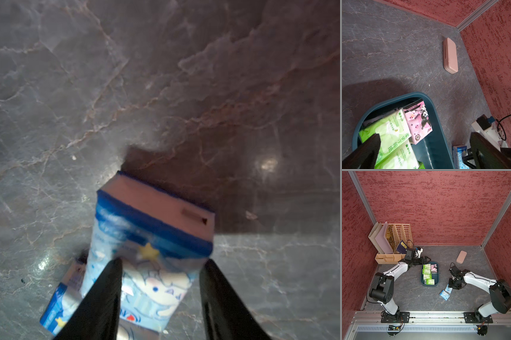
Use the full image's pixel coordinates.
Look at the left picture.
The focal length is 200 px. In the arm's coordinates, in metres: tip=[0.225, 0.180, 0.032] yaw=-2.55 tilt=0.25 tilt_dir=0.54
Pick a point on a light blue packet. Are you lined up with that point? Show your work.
Light blue packet: at (148, 230)
Going straight down, the gripper lands at: (159, 272)
Offset right in the picture ~ -0.004 m
Offset up in the picture ~ 0.027 m
Picture right, in the arm's axes = (cos(yaw), sin(yaw)) = (cos(-2.55), sin(-2.55)) = (-0.830, -0.558)
Picture up, in the arm's axes = (-sin(yaw), cos(yaw)) = (0.558, -0.830)
Move = offset right * picture right + offset up * picture up = -0.004 * (-0.830, -0.558) + 0.027 * (0.558, -0.830) = (0.018, -0.020) m
Goal = tip + move = (0.225, 0.180) + (0.018, -0.020) = (0.243, 0.160) m
Distance to move = sqrt(0.018**2 + (-0.020)**2) = 0.027 m
Lined up (within 0.02 m)? 0.027 >= 0.02, so no
